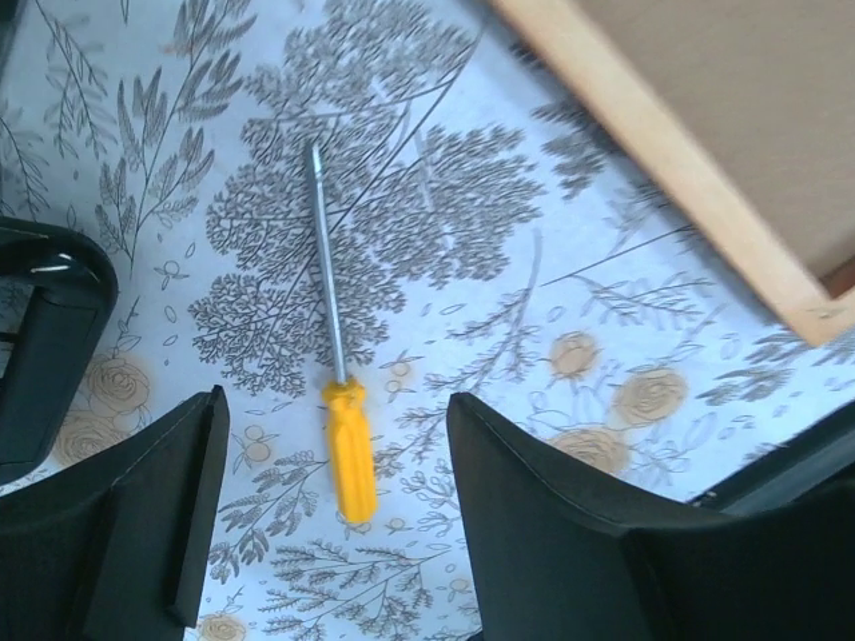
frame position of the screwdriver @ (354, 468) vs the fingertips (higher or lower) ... lower
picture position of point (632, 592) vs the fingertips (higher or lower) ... lower
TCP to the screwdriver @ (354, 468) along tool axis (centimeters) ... 3
